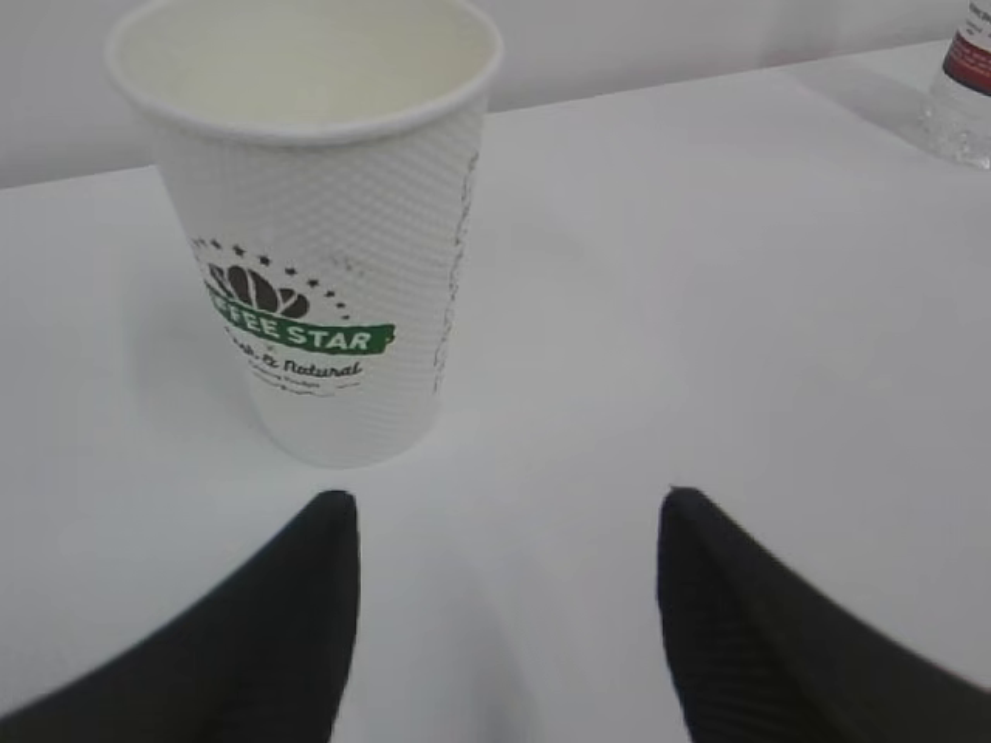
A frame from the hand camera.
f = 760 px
Relative to my fingertips, how far to the side is the paper cup seen at (327, 232) (cm)? Number only. Positive means left.

3.7

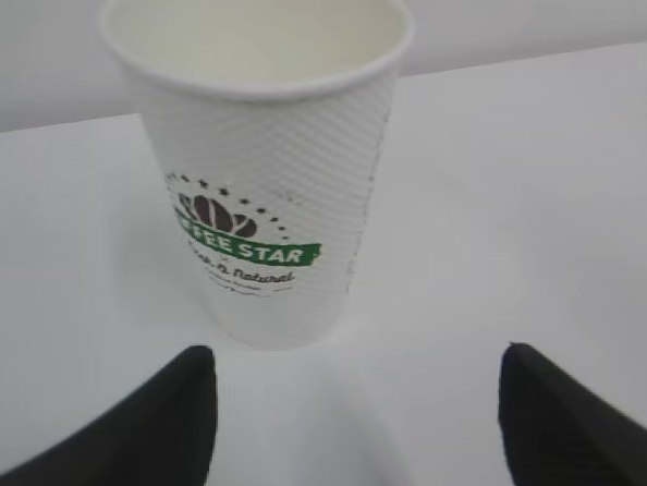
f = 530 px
Relative to my fingertips, how far to the side is the paper cup seen at (260, 173) (cm)? Number only. Count left as positive.

2.5

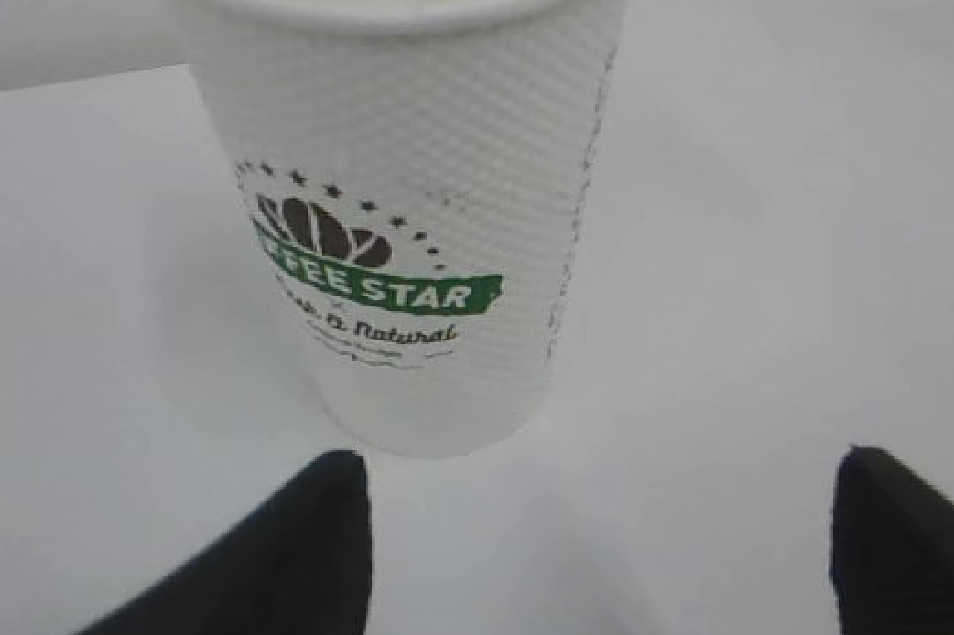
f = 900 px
Relative to my fingertips, how far to the side is the paper cup seen at (405, 182) (cm)? Number only. Positive means left.

3.1

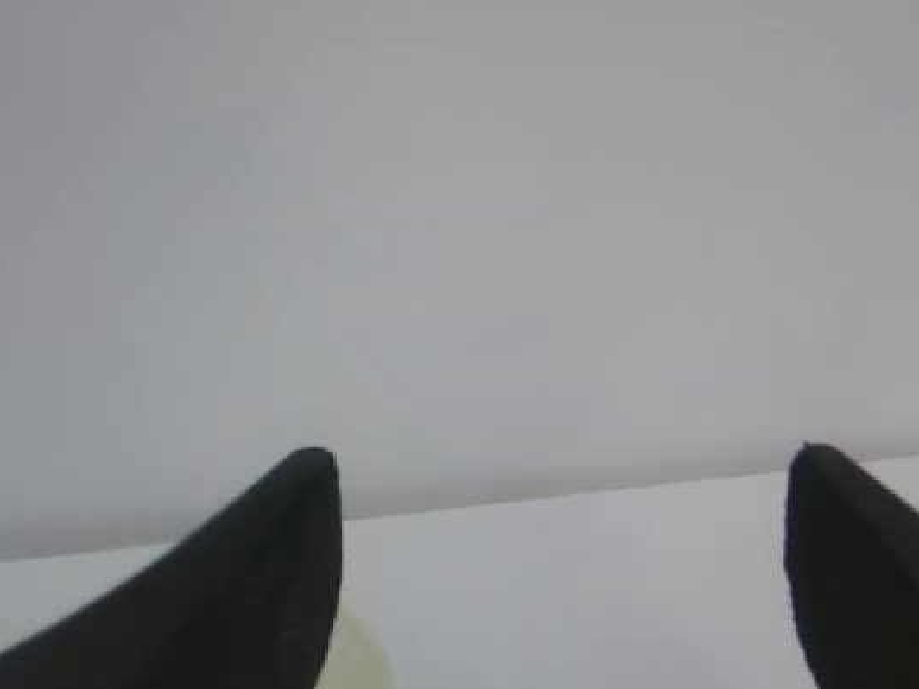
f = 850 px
Relative to my fingertips, how far to the side is the cup seen at (354, 682) (cm)? Number only. Positive means left.

5.4

